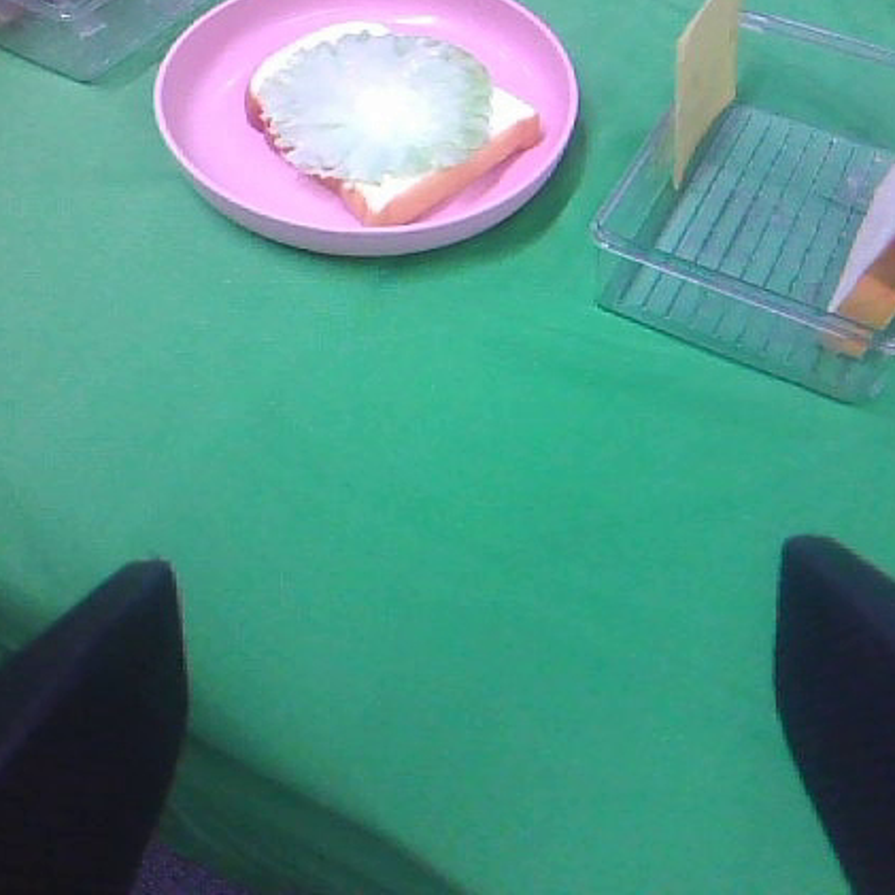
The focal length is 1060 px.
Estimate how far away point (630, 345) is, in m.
0.455
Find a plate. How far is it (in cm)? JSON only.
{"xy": [226, 160], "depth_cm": 51.3}
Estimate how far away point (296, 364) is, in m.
0.443
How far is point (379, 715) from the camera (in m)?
0.351
